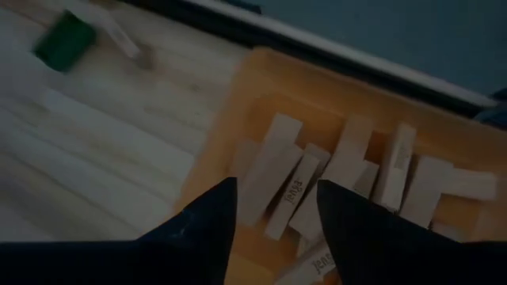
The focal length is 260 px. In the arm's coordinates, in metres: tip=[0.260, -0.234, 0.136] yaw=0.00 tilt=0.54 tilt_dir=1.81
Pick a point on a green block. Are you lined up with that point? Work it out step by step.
Green block: pixel (62, 46)
Where the gripper would land: (287, 187)
Offset right in the image ≈ -0.248 m
Offset up in the image ≈ 0.155 m
Image right, in the arm's axes = (cos(yaw), sin(yaw)) = (cos(0.00), sin(0.00)) = (1.000, 0.000)
Image up, in the arm's axes = (-sin(yaw), cos(yaw)) = (0.000, 1.000)
Move = offset right × image right + offset up × image up = -0.248 × (1.000, 0.000) + 0.155 × (0.000, 1.000) = (-0.248, 0.155) m
New position = tip + move = (0.260, -0.234) + (-0.248, 0.155) = (0.012, -0.079) m
Length of the move = √((-0.248)² + 0.155²) = 0.292 m
Lined up (within 0.02 m)? 0.292 ≥ 0.02, so no
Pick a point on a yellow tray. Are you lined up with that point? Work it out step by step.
Yellow tray: pixel (282, 85)
Where the gripper would land: (287, 187)
Offset right in the image ≈ -0.004 m
Offset up in the image ≈ 0.098 m
Image right, in the arm's axes = (cos(yaw), sin(yaw)) = (cos(0.00), sin(0.00)) = (1.000, 0.000)
Image up, in the arm's axes = (-sin(yaw), cos(yaw)) = (0.000, 1.000)
Move = offset right × image right + offset up × image up = -0.004 × (1.000, 0.000) + 0.098 × (0.000, 1.000) = (-0.004, 0.098) m
New position = tip + move = (0.260, -0.234) + (-0.004, 0.098) = (0.256, -0.136) m
Length of the move = √((-0.004)² + 0.098²) = 0.098 m
Lined up (within 0.02 m)? 0.098 ≥ 0.02, so no
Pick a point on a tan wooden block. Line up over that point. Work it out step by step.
Tan wooden block: pixel (433, 169)
Where the gripper would land: (287, 187)
Offset right in the image ≈ 0.121 m
Offset up in the image ≈ 0.015 m
Image right, in the arm's axes = (cos(yaw), sin(yaw)) = (cos(0.00), sin(0.00)) = (1.000, 0.000)
Image up, in the arm's axes = (-sin(yaw), cos(yaw)) = (0.000, 1.000)
Move = offset right × image right + offset up × image up = 0.121 × (1.000, 0.000) + 0.015 × (0.000, 1.000) = (0.121, 0.015) m
New position = tip + move = (0.260, -0.234) + (0.121, 0.015) = (0.381, -0.219) m
Length of the move = √(0.121² + 0.015²) = 0.122 m
Already lined up (within 0.02 m)? 0.122 ≥ 0.02, so no
